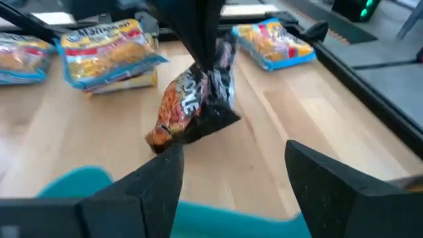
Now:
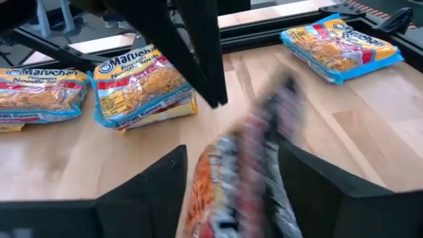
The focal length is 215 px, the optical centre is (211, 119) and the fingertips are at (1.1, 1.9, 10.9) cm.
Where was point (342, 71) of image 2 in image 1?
[273, 60]
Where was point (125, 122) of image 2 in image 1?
[92, 85]
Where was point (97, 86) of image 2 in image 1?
[65, 53]
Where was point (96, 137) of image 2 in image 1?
[61, 100]
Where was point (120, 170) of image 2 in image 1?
[86, 128]
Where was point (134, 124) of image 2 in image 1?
[100, 89]
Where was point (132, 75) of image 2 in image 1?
[100, 46]
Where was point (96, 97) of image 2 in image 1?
[64, 62]
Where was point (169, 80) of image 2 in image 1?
[135, 53]
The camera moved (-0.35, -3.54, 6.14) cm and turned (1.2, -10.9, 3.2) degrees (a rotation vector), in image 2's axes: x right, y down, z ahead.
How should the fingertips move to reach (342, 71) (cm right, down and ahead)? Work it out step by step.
In image 1: (273, 60)
Lens distortion: small
Corrected for the turn = (273, 60) rotated by (-1.2, 10.9, -3.2) degrees = (316, 56)
Disparity in x = 316 - 342 = -26 px
Pixels from centre = 316 - 211 = 105 px
Depth = (focal length * move right - pixels from centre * move ahead) / disparity = (215 * (-0.35) - 105 * 6.14) / (-26) = (-75.25 - 644.7) / (-26) = -719.95 / (-26) = 27.7 cm
Right of the camera = (x - centre x) * depth / focal length = (342 - 211) * 27.7 / 215 = 16.9 cm
Down from the camera = (y - centre y) * depth / focal length = (71 - 119) * 27.7 / 215 = -6.2 cm
Offset = (right, down, depth) - fingertips = (16.9, -6.2, 27.7) - (1.1, 1.9, 10.9) = (15.8, -8.1, 16.8) cm
Between the fingers? no
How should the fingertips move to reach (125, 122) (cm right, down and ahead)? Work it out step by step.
In image 1: (92, 85)
Lens distortion: small
Corrected for the turn = (92, 85) rotated by (-1.2, 10.9, -3.2) degrees = (140, 97)
Disparity in y = 97 - 122 = -25 px
Pixels from centre = 97 - 119 = -22 px
Depth = (focal length * move down - pixels from centre * move ahead) / disparity = (215 * (-3.54) - (-22) * 6.14) / (-25) = (-761.1 - (-135.08)) / (-25) = -626.02 / (-25) = 25.0 cm
Right of the camera = (x - centre x) * depth / focal length = (125 - 211) * 25.0 / 215 = -10.0 cm
Down from the camera = (y - centre y) * depth / focal length = (122 - 119) * 25.0 / 215 = 0.3 cm
Offset = (right, down, depth) - fingertips = (-10.0, 0.3, 25.0) - (1.1, 1.9, 10.9) = (-11.1, -1.6, 14.1) cm
Between the fingers? no
